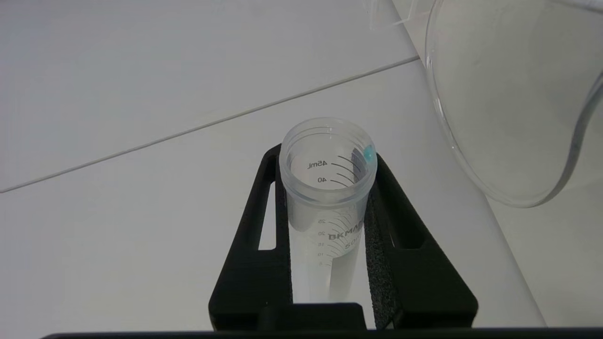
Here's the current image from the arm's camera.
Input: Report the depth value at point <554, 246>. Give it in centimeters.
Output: Approx. 27.1 centimeters.
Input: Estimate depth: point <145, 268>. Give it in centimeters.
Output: Approx. 37.4 centimeters.
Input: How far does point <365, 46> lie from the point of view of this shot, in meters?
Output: Approx. 0.422 meters.
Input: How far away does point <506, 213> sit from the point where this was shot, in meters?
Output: Approx. 0.333 meters.
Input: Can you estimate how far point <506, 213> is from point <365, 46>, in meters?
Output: Approx. 0.273 meters.
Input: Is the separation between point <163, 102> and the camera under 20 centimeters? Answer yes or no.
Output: No.
